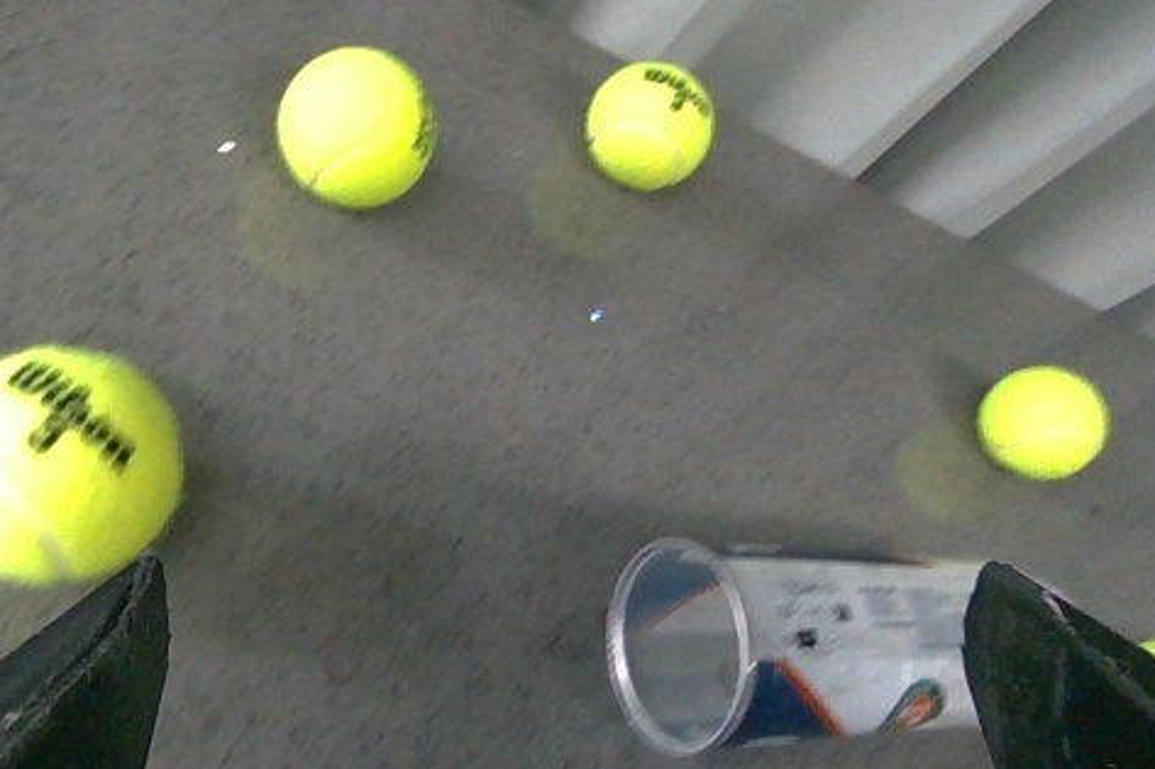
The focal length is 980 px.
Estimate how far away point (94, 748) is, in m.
0.083
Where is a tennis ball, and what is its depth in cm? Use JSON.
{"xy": [54, 482], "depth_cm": 25.6}
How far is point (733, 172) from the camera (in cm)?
63.7
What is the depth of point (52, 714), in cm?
7.6
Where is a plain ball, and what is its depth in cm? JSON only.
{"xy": [650, 113], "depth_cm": 51.6}
